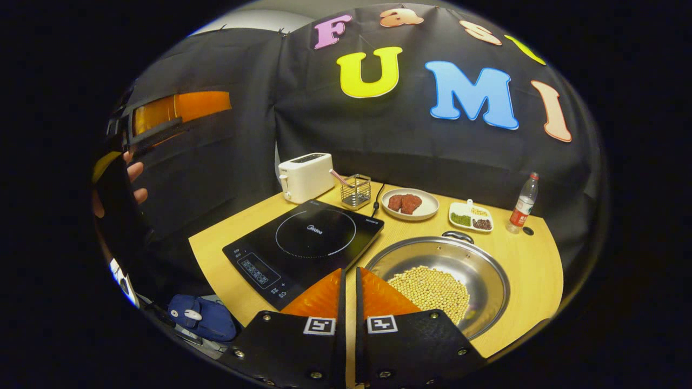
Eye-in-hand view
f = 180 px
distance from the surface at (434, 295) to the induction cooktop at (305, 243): 11.9 inches
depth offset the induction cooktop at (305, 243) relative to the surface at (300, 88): -13.4 inches
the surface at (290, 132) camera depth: 32.6 inches
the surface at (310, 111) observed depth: 29.7 inches
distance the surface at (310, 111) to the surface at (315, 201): 21.7 inches
